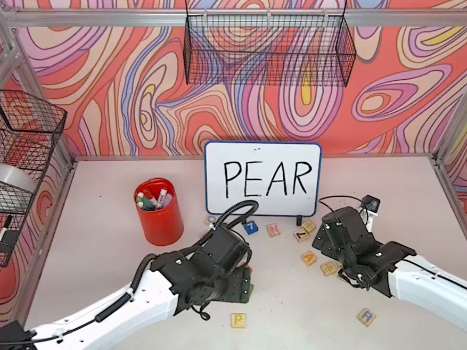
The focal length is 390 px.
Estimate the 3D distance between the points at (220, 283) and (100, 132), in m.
0.733
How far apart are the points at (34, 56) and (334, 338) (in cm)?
100.5
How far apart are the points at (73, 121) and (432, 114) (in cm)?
106.8
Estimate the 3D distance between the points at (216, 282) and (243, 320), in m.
0.280
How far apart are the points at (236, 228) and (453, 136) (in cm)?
84.7
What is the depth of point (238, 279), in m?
0.726
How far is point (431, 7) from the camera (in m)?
0.928
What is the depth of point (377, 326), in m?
0.894
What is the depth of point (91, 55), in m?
1.004
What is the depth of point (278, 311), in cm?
91.2
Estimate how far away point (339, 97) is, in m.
1.115
